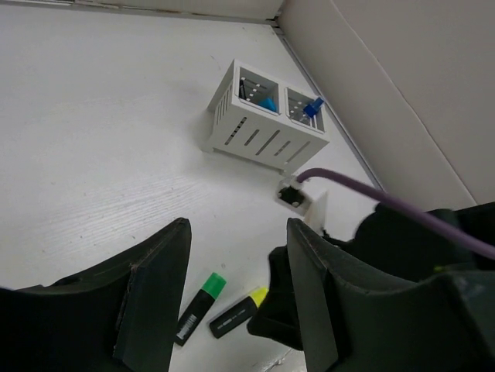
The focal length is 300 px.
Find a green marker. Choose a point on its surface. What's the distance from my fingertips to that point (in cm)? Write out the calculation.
Where the fingertips would meet: pixel (237, 223), depth ≈ 14.9 cm
Green marker: pixel (209, 294), depth ≈ 42.3 cm
Ahead = object depth − fingertip depth = 42.3 − 14.9 = 27.4 cm
Right of the fingertips ≈ -5.1 cm
Down from the fingertips ≈ 12.9 cm
Distance = √(ahead² + right² + down²) = √(27.4² + (-5.1)² + 12.9²) = 30.7 cm
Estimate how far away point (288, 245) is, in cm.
14.5
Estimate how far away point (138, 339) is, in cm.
8.1
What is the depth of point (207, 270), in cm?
45.5
